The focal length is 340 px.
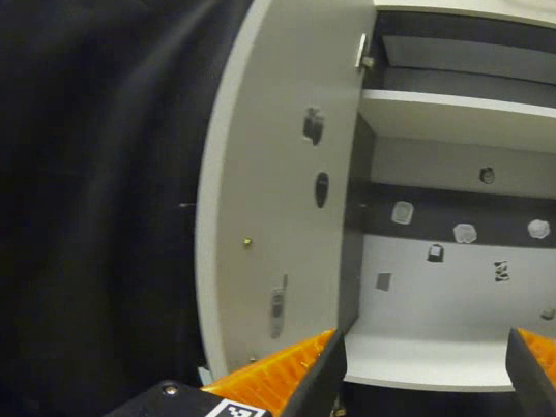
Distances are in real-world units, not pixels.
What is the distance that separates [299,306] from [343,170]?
0.634ft

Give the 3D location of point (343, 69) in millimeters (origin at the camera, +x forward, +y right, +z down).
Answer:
(333, 61, -173)

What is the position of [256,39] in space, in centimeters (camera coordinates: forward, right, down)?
(17.8, -2.3, -11.0)

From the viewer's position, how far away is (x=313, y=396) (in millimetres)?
105

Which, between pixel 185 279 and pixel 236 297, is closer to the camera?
pixel 236 297

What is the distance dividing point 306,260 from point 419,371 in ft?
0.997

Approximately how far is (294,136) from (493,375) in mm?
468

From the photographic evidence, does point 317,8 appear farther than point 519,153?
No

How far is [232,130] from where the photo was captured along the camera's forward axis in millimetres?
182

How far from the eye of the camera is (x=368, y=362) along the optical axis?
47.1 centimetres

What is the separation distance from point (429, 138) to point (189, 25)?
0.619m

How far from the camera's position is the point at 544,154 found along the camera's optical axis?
0.499 m

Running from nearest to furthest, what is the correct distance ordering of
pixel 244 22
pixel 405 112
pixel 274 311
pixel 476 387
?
1. pixel 244 22
2. pixel 274 311
3. pixel 476 387
4. pixel 405 112

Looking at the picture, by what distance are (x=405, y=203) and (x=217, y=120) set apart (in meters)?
0.545

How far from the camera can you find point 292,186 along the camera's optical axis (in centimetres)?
26.7

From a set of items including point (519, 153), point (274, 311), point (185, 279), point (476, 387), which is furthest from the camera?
point (185, 279)

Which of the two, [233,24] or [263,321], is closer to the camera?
[263,321]

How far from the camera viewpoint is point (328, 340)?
143mm

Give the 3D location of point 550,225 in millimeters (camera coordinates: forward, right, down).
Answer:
(494, 532, 47)

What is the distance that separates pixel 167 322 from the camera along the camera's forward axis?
2.351 ft

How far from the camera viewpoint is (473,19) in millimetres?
344

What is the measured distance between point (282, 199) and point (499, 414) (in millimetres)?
605

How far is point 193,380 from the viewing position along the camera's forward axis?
801 millimetres
